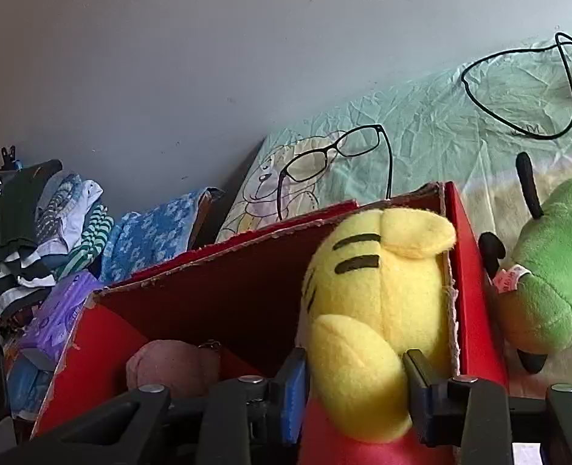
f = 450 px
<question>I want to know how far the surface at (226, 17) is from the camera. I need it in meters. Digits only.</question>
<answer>0.597</answer>
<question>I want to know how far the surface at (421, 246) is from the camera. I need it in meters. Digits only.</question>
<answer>0.154</answer>
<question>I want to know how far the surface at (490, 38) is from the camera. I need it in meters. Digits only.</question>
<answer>0.523</answer>
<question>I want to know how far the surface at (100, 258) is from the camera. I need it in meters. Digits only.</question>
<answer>0.769</answer>
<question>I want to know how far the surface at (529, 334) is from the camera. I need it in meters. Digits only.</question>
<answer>0.191</answer>
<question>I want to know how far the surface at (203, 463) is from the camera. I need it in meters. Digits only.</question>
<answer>0.063</answer>
